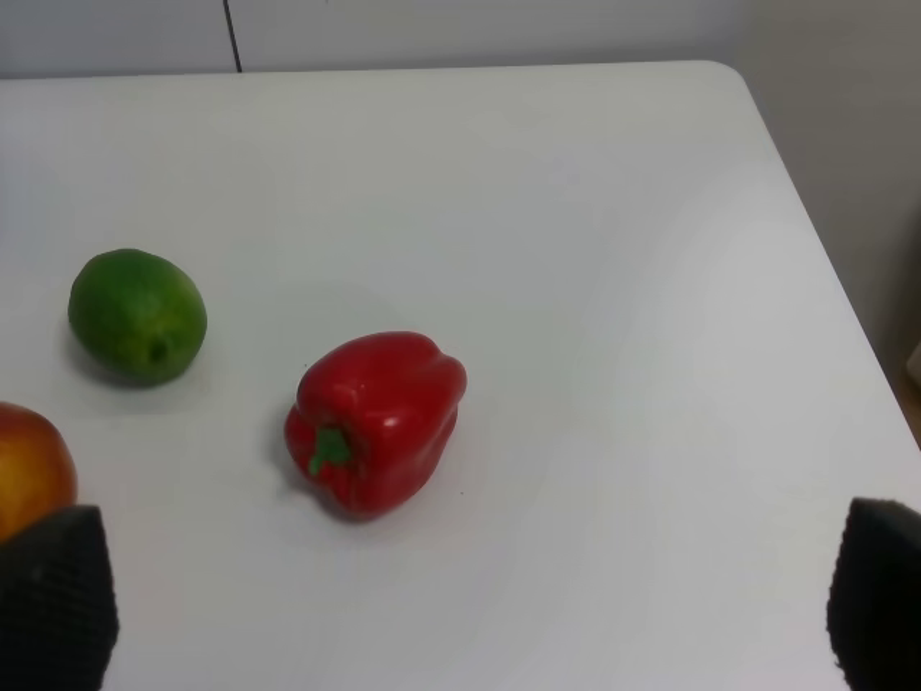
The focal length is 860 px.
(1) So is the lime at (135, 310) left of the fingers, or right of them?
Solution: Left!
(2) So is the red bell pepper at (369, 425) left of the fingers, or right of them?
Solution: Left!
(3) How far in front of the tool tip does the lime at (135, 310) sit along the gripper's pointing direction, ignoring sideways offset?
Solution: It's 29.9 cm.
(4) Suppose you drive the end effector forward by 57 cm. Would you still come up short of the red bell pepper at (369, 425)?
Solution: No
